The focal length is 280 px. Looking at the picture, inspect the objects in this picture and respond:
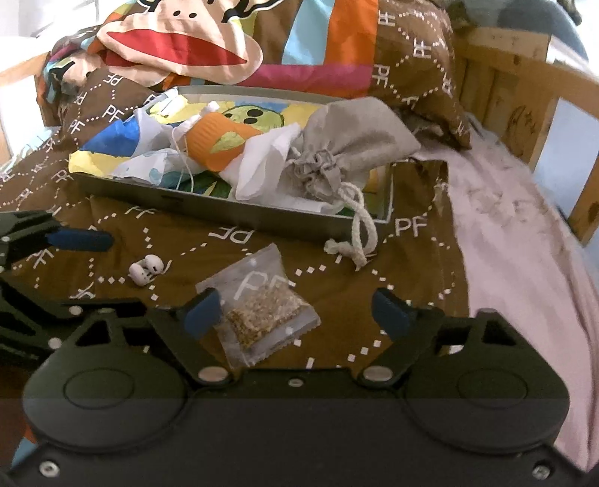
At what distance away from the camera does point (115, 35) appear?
0.334m

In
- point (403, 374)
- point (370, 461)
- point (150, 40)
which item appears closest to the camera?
point (370, 461)

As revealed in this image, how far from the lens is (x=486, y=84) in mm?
501

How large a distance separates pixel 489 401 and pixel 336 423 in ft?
0.104

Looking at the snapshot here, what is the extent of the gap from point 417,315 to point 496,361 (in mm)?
38

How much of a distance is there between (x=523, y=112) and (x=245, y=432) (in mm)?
601

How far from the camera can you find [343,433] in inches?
1.51

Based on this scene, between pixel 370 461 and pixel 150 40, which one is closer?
pixel 370 461

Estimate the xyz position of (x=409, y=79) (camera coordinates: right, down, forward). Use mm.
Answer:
(161, -225, 355)

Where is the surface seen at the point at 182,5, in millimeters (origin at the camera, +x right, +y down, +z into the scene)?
(-208, -388, 334)

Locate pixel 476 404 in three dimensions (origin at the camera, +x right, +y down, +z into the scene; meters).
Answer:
(0.034, 0.034, 0.039)

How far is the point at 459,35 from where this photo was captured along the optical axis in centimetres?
59.5

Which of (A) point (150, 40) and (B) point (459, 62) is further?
(B) point (459, 62)

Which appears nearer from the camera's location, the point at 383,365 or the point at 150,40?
the point at 383,365

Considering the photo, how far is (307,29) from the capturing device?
356 mm

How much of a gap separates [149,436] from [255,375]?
2.8 centimetres

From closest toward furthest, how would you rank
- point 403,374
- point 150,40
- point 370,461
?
point 370,461 < point 403,374 < point 150,40

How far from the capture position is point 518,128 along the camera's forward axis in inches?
15.27

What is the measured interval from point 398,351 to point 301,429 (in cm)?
3.4

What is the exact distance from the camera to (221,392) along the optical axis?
4.9 centimetres

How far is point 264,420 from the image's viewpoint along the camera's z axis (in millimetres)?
42

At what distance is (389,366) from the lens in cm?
5.7

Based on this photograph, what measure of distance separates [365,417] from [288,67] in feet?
1.495
